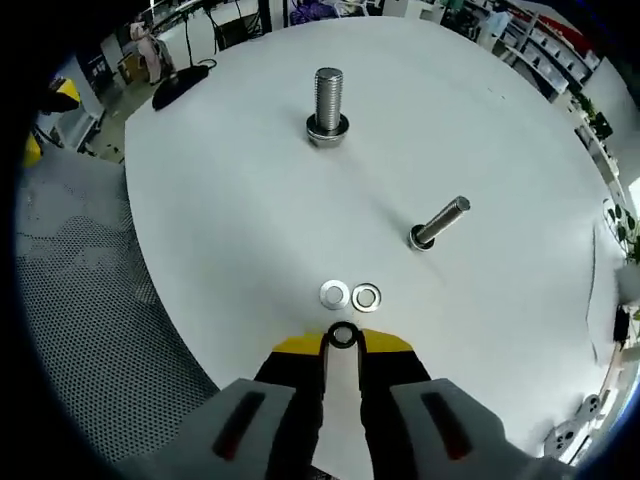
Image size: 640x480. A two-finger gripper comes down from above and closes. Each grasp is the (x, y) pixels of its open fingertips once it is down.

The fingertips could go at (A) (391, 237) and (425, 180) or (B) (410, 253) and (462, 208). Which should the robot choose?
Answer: B

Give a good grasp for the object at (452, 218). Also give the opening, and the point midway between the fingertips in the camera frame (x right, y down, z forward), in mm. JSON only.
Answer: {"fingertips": [[424, 206], [447, 246]], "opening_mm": 28, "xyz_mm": [60, -8, 115]}

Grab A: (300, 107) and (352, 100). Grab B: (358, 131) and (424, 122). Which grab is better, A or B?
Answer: A

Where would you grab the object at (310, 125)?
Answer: [[303, 125], [347, 88]]

